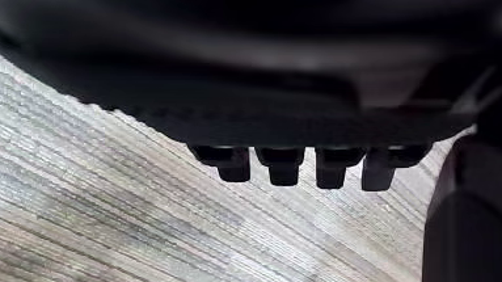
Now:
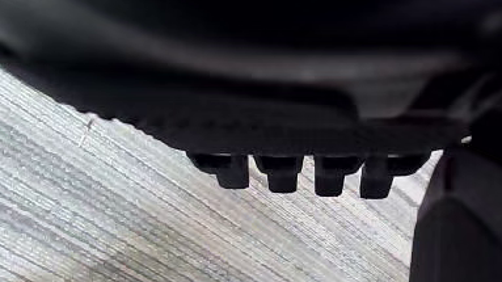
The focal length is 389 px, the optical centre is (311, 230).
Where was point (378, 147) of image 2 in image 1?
on the gripper
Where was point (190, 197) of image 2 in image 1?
hidden
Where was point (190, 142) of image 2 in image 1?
on the gripper
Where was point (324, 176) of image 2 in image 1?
on the gripper
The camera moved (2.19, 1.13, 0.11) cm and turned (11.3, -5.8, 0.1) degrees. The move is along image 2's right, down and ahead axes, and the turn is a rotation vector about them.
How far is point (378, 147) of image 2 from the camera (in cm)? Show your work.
In image 1: it moves with the camera, so can't triangulate
Depth ~ 6.7 cm
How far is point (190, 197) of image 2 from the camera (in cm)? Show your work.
In image 1: hidden, so can't triangulate
Depth ~ 41.9 cm
